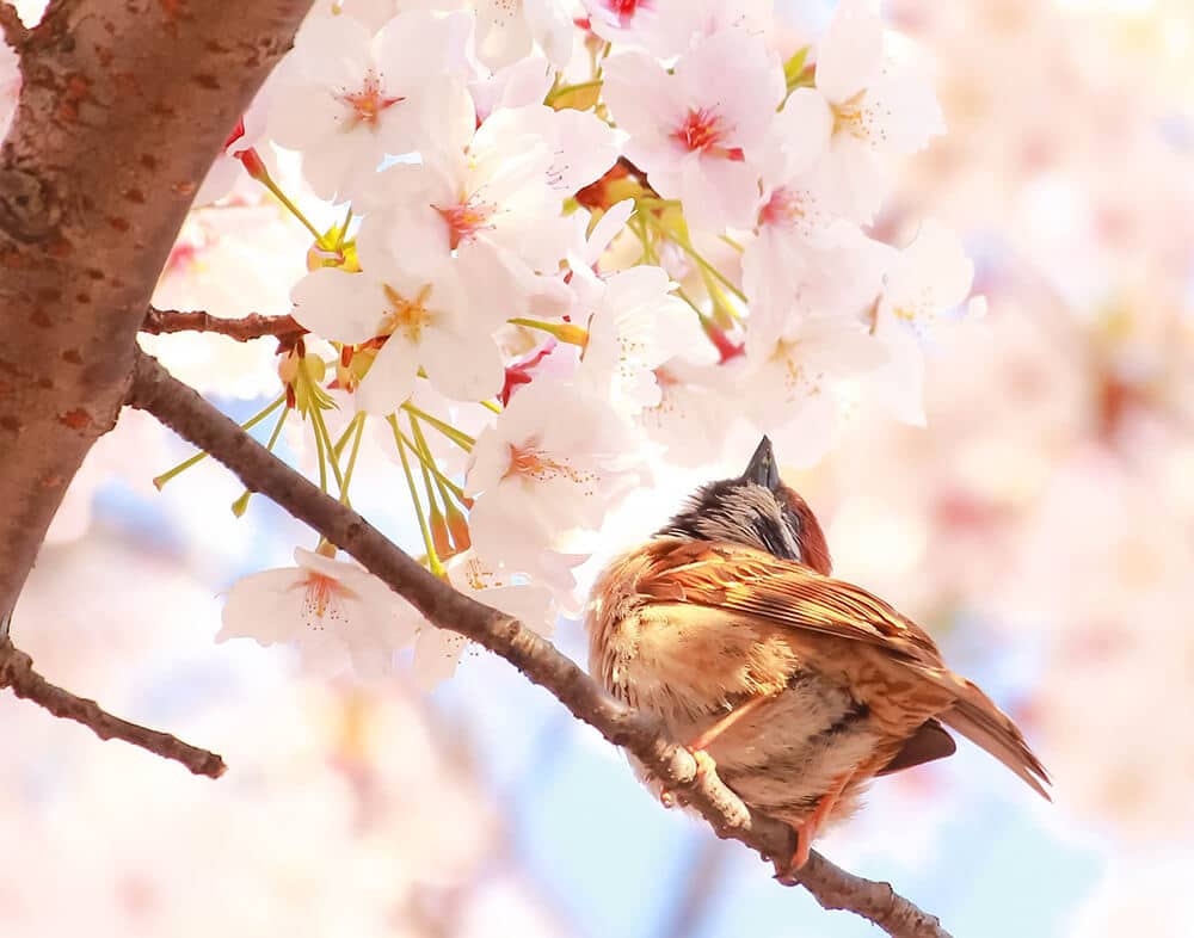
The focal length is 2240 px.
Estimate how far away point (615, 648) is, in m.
0.515
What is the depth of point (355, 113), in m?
0.349
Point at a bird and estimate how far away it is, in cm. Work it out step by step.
Position in the image: (779, 659)
Opposite edges: (621, 555), (1047, 798)
Size in the image = sqrt((1047 - 621)**2 + (798 - 555)**2) = 490 px
True size ~ 10.7 cm
Depth = focal length * true size / size in the image = 2240 * 10.7 / 490 = 48.9 cm
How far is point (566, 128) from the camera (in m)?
0.355
